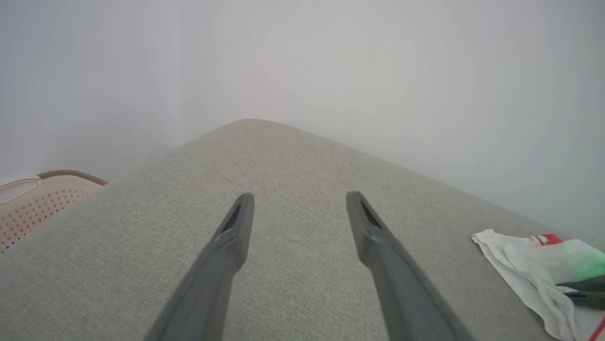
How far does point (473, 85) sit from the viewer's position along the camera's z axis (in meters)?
0.46

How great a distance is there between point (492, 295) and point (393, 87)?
0.41 metres

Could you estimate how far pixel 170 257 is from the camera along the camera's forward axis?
0.21m

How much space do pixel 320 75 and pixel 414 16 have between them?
21.2 centimetres

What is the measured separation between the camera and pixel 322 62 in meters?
0.51

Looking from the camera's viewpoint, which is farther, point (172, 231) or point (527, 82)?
point (527, 82)

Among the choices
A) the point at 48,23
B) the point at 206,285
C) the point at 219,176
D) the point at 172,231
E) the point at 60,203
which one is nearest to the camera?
the point at 206,285

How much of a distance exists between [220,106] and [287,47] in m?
0.25

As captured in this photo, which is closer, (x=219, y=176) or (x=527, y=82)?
(x=219, y=176)

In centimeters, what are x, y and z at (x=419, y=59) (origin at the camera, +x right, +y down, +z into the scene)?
(24.2, -21.0, 46.6)

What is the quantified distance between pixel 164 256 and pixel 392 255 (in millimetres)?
216

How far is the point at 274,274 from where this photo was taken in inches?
8.12

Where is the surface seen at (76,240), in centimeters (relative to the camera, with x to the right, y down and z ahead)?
(-21.1, 7.3, 20.8)

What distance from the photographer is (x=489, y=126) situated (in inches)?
19.43

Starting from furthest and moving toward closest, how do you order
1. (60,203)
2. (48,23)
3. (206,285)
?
(60,203), (48,23), (206,285)

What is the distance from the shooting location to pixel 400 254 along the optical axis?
0.216 ft

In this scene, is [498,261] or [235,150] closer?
[498,261]

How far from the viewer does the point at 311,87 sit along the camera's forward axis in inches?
21.22

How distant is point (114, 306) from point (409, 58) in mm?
573

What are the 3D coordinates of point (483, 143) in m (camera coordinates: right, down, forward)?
(0.410, -0.045, 0.511)

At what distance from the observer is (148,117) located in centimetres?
62.1

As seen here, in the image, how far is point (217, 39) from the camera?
54.4 centimetres

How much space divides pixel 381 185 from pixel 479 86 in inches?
13.49
